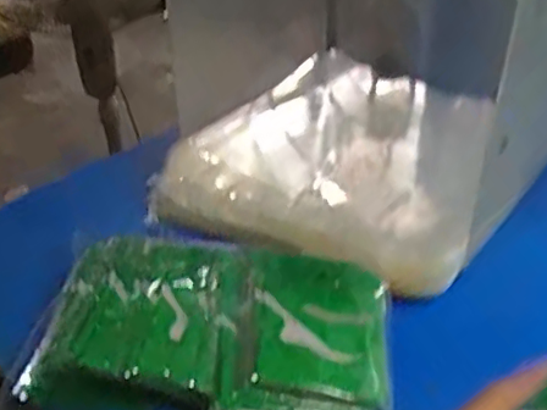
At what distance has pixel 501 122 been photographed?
0.582 metres

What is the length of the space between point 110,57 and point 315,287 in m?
1.010

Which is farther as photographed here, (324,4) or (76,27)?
(76,27)

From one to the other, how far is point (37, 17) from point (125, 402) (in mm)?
2180

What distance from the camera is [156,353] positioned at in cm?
54.4

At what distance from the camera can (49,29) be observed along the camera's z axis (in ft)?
8.087

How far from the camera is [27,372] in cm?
54.5

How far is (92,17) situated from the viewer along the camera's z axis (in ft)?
4.440

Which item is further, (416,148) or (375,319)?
(416,148)

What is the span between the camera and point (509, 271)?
675mm

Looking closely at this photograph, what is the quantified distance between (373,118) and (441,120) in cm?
10.1

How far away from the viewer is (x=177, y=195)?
727 millimetres

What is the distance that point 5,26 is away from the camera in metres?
2.455

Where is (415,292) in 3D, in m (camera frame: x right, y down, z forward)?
(0.127, 0.078, 0.622)

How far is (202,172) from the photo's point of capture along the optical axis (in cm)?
76.1

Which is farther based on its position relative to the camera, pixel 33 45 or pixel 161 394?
pixel 33 45

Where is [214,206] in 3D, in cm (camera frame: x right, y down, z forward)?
(-6.1, 0.2, 71.9)

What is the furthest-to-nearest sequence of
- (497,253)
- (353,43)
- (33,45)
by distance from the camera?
(33,45)
(353,43)
(497,253)

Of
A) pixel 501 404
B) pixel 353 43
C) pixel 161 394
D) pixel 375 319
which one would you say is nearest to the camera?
pixel 501 404

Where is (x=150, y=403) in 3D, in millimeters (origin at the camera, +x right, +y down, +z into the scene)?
(-92, 149, 523)

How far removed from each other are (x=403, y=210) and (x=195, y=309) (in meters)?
0.407

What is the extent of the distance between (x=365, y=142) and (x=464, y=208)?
29.7cm

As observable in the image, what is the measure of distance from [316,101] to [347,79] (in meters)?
0.070
